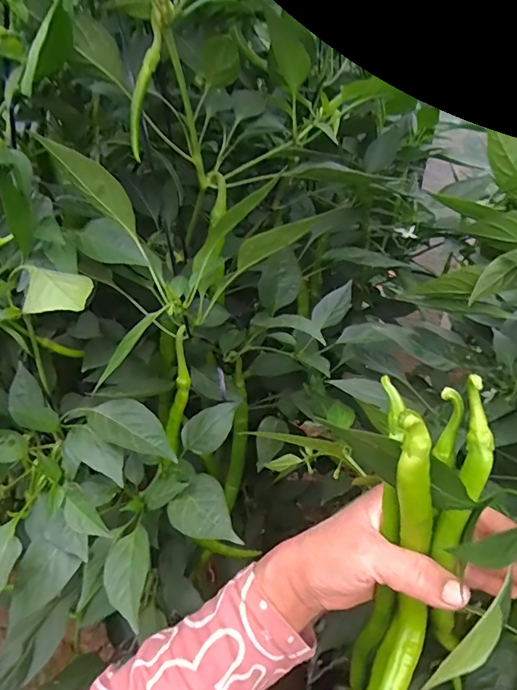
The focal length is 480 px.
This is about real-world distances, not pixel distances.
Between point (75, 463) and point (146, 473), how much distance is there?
52 millimetres

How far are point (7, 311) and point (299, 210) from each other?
32.9cm

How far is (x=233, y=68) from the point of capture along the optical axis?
303mm

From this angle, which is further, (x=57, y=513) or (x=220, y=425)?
(x=220, y=425)

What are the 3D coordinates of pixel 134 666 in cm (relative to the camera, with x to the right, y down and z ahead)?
(-8.0, 20.7, 30.4)

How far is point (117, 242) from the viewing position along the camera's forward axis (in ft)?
0.986

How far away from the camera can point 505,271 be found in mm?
309

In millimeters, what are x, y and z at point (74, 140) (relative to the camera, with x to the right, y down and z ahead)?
(-146, -162, 379)

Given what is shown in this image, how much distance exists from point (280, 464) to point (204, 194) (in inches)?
8.48

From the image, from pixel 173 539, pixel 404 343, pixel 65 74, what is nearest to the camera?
pixel 404 343

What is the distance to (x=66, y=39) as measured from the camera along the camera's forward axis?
235 millimetres

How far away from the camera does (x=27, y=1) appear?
0.885 ft

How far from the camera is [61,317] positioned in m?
0.450

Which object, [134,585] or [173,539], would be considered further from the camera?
[173,539]

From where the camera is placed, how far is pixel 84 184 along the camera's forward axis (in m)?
0.264

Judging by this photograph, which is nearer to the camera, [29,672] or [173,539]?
[29,672]

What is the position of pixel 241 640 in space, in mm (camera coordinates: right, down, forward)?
(-11, 182, 292)

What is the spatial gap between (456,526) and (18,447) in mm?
279

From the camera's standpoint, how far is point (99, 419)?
0.327 metres

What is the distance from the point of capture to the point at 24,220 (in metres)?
0.308

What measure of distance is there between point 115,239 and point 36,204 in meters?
0.066

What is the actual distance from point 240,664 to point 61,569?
12.5cm

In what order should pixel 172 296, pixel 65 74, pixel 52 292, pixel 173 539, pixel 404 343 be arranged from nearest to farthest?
pixel 52 292 < pixel 172 296 < pixel 404 343 < pixel 65 74 < pixel 173 539
